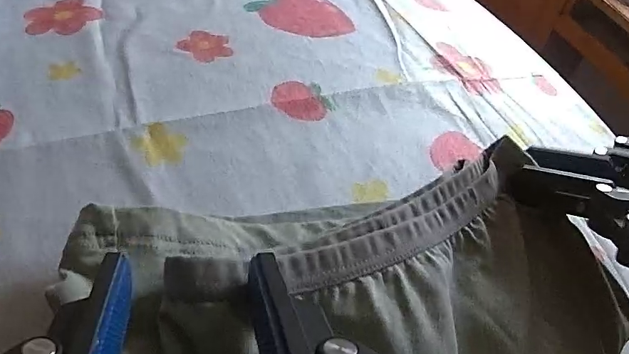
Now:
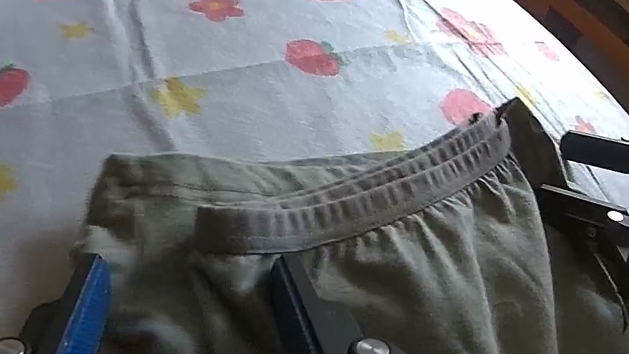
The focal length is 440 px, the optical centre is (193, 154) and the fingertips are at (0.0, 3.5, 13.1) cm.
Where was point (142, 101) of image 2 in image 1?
[124, 148]
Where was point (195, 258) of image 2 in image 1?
[166, 306]
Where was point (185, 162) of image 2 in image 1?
[162, 214]
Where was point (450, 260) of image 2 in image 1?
[426, 316]
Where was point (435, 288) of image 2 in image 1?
[407, 347]
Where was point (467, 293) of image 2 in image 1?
[439, 351]
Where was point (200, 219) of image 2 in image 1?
[174, 268]
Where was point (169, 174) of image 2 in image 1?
[146, 226]
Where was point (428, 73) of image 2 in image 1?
[419, 115]
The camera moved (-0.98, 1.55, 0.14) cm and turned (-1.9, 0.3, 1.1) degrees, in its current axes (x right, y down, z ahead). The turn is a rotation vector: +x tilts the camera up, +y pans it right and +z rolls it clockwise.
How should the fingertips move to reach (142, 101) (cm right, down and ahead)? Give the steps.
Same point in image 1: (124, 148)
Lens distortion: small
Corrected for the turn = (124, 148) rotated by (1.9, -0.3, -1.1) degrees = (121, 135)
Disparity in y = 135 - 101 = 34 px
Pixels from centre = 135 - 154 = -19 px
Depth = (focal length * move down - pixels from centre * move ahead) / disparity = (440 * 1.55 - (-19) * 0.14) / 34 = (682 - (-2.66)) / 34 = 684.66 / 34 = 20.1 cm
Right of the camera = (x - centre x) * depth / focal length = (142 - 193) * 20.1 / 440 = -2.3 cm
Down from the camera = (y - centre y) * depth / focal length = (101 - 154) * 20.1 / 440 = -2.4 cm
Offset = (right, down, depth) - fingertips = (-2.3, -2.4, 20.1) - (0.0, 3.5, 13.1) = (-2.3, -5.9, 7.0) cm
Between the fingers? no
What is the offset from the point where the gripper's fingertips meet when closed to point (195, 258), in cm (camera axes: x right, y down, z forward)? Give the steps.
Same point in image 1: (166, 306)
Lens distortion: too large to triangulate
Estimated depth: about 12.8 cm
Right of the camera = (x - centre x) * depth / focal length = (195 - 193) * 12.8 / 440 = 0.1 cm
Down from the camera = (y - centre y) * depth / focal length = (258 - 154) * 12.8 / 440 = 3.0 cm
Offset = (right, down, depth) - fingertips = (0.1, 3.0, 12.8) - (0.0, 3.5, 13.1) = (0.1, -0.5, -0.3) cm
Between the fingers? yes
